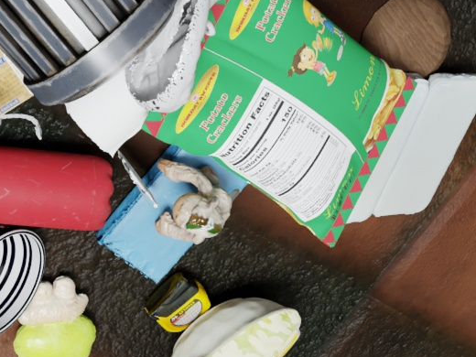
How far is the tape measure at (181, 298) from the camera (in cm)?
97.6
